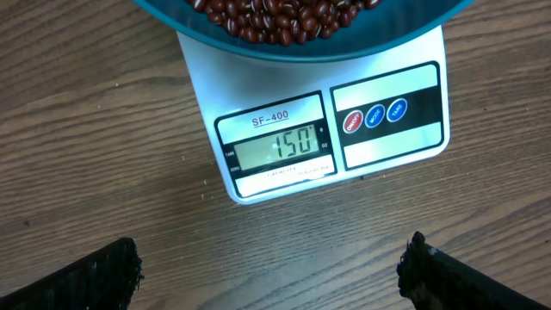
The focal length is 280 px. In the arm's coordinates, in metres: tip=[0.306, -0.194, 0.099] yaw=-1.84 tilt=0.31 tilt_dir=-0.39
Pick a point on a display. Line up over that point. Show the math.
Display: at (287, 145)
Going straight down, the gripper lands at: (270, 185)
Offset right in the picture ≈ 0.011 m
Offset up in the picture ≈ 0.028 m
Picture right, in the arm's axes = (cos(yaw), sin(yaw)) = (cos(-1.84), sin(-1.84)) = (-0.266, -0.964)
Picture up, in the arm's axes = (-sin(yaw), cos(yaw)) = (0.964, -0.266)
Move = offset right * picture right + offset up * picture up = 0.011 * (-0.266, -0.964) + 0.028 * (0.964, -0.266) = (0.024, -0.018) m
Target = tip + move = (0.306, -0.194) + (0.024, -0.018) = (0.330, -0.212) m
Length of the move = sqrt(0.024^2 + (-0.018)^2) = 0.030 m
Lined up before the move (within 0.02 m)? 0.030 >= 0.02, so no
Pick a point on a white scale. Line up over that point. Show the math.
White scale: at (314, 124)
Going straight down, the gripper lands at: (270, 185)
Offset right in the picture ≈ 0.027 m
Offset up in the picture ≈ 0.041 m
Picture right, in the arm's axes = (cos(yaw), sin(yaw)) = (cos(-1.84), sin(-1.84)) = (-0.266, -0.964)
Picture up, in the arm's axes = (-sin(yaw), cos(yaw)) = (0.964, -0.266)
Move = offset right * picture right + offset up * picture up = 0.027 * (-0.266, -0.964) + 0.041 * (0.964, -0.266) = (0.032, -0.037) m
Target = tip + move = (0.306, -0.194) + (0.032, -0.037) = (0.338, -0.231) m
Length of the move = sqrt(0.032^2 + (-0.037)^2) = 0.049 m
Lined up before the move (within 0.02 m)? 0.049 >= 0.02, so no
